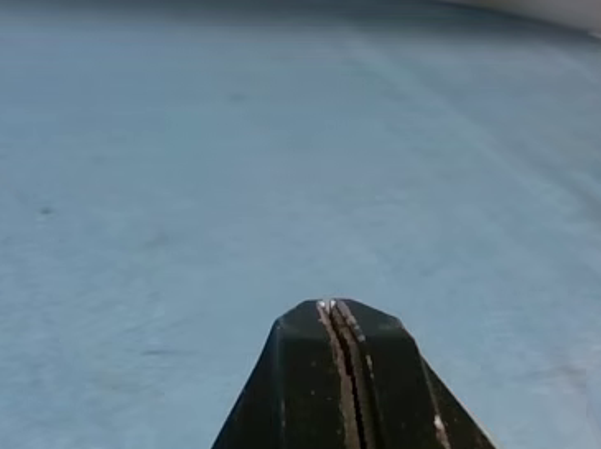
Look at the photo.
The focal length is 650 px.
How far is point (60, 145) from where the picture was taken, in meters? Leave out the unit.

0.247

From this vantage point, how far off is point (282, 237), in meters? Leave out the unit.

0.253

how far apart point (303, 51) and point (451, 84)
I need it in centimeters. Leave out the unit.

12.0

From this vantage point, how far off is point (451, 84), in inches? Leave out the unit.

18.6

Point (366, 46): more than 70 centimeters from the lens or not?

no

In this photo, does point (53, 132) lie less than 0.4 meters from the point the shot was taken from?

yes

